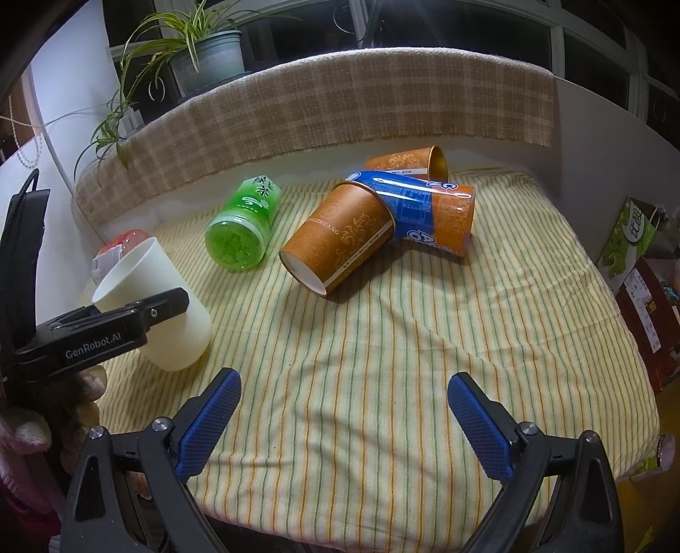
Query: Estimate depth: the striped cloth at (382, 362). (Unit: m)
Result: The striped cloth at (382, 362) appears at a camera distance of 0.179m.
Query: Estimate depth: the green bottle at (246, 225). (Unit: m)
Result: The green bottle at (246, 225) appears at a camera distance of 0.229m.
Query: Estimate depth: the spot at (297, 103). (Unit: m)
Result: The spot at (297, 103) appears at a camera distance of 0.269m.
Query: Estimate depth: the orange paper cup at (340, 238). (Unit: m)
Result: The orange paper cup at (340, 238) appears at a camera distance of 0.195m.
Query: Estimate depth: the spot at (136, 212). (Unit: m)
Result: The spot at (136, 212) appears at a camera distance of 0.397m.
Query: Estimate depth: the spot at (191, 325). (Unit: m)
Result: The spot at (191, 325) appears at a camera distance of 0.178m.
